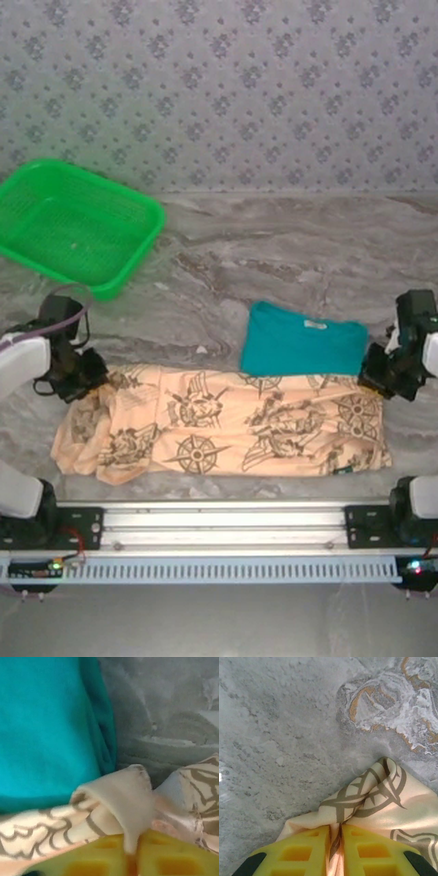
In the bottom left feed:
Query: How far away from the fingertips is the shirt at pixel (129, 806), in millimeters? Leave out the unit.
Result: 17
